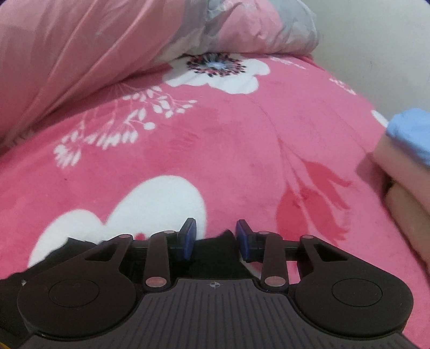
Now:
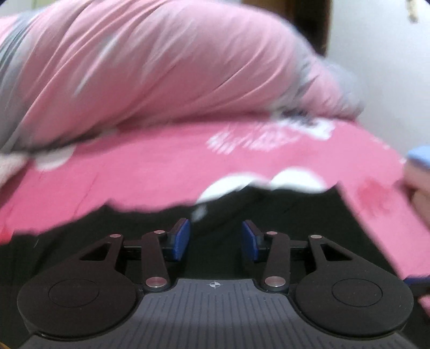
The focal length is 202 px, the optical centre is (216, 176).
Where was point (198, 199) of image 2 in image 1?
[30, 262]
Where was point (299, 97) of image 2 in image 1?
[210, 35]
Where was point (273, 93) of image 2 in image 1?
[154, 43]
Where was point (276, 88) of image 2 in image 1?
[156, 34]
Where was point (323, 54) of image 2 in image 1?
out of view
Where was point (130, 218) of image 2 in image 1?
out of view
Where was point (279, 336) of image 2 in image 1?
on the gripper
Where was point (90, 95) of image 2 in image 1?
out of view
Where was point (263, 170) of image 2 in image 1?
[105, 193]
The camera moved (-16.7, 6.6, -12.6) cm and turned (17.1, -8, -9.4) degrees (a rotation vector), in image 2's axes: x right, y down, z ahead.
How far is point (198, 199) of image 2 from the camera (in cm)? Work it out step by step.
Same point in image 1: (30, 262)
Lens distortion: too large to triangulate
Depth by eye: about 24.9 cm
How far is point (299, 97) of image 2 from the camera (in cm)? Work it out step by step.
Same point in image 1: (210, 35)
Lens distortion: too large to triangulate
Depth by eye: about 52.8 cm
